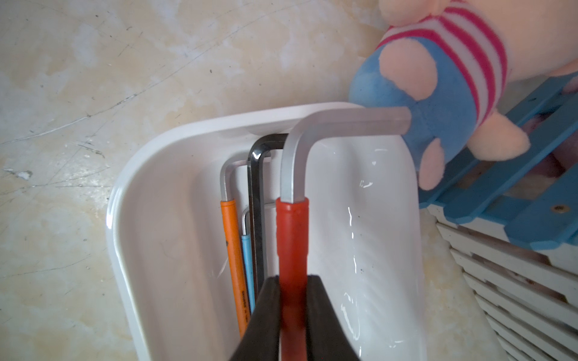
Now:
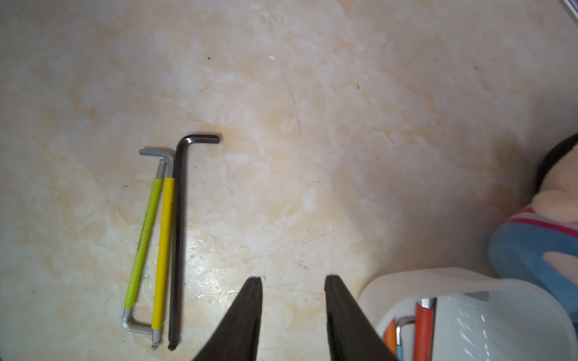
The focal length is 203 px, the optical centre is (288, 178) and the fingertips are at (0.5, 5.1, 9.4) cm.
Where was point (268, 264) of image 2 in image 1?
[33, 151]
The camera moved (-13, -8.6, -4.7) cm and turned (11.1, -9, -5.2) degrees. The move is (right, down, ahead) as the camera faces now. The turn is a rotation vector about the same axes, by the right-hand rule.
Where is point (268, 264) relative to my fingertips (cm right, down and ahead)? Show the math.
In image 1: (33, 151)
Lens distortion: small
Corrected for the turn = (33, 151) rotated by (-11.1, 9, 5.2) degrees = (106, 174)
Disparity in x = 106 − 268 = -162 px
Pixels from centre = 106 − 288 = -182 px
Depth = (focal length × move right − pixels from centre × move ahead) / disparity = (203 × (-13) − (-182) × (-4.7)) / (-162) = (-2639 − 855.4) / (-162) = -3494.4 / (-162) = 21.6 cm
Right of the camera ≈ -2.1 cm
Down from the camera ≈ 8.5 cm
Offset = (right, down, depth) − fingertips = (-2.1, 8.5, 21.6) − (0.5, 5.1, 9.4) = (-2.6, 3.4, 12.2) cm
Between the fingers? no
